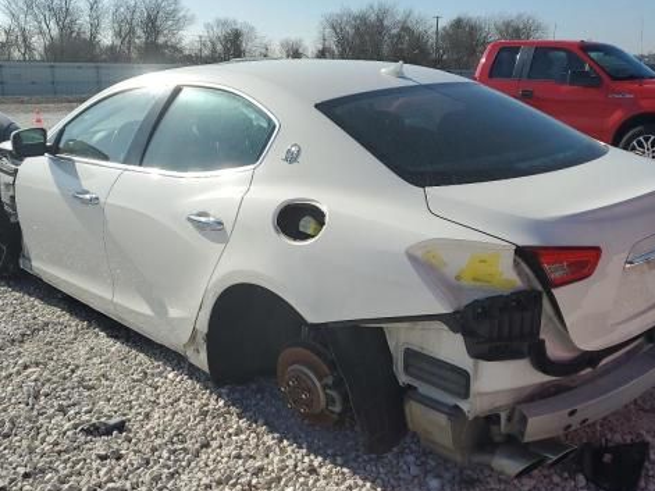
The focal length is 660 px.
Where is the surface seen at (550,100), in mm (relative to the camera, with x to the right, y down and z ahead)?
(3157, -2053, 9356)

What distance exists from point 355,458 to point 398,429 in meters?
0.38

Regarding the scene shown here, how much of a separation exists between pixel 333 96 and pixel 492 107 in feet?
2.72

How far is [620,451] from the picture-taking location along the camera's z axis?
2580 millimetres

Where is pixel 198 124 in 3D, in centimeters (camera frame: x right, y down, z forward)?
(-63, -59, 322)

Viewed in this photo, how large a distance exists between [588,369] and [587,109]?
7.63 m

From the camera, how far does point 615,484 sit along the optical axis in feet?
8.28

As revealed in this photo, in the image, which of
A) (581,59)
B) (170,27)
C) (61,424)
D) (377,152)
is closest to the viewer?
(377,152)

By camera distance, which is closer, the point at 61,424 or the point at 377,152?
the point at 377,152

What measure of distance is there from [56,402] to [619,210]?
2.69 metres

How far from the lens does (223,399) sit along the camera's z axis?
3.27 meters

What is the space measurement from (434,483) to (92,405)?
1697 mm

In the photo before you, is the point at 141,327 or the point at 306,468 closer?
the point at 306,468

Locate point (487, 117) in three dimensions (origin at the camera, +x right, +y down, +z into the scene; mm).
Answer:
(739, -592, 3053)

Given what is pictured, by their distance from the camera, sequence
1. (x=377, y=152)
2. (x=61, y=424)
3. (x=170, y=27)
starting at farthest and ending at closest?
1. (x=170, y=27)
2. (x=61, y=424)
3. (x=377, y=152)

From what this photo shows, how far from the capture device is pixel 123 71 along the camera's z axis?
44.4 m

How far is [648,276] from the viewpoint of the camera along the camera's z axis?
2.40 meters

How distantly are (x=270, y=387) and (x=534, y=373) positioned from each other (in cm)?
156

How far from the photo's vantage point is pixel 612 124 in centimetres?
890

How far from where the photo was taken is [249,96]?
3.03m

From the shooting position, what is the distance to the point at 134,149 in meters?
3.47

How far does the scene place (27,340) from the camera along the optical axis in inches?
158

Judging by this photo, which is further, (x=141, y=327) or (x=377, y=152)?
(x=141, y=327)
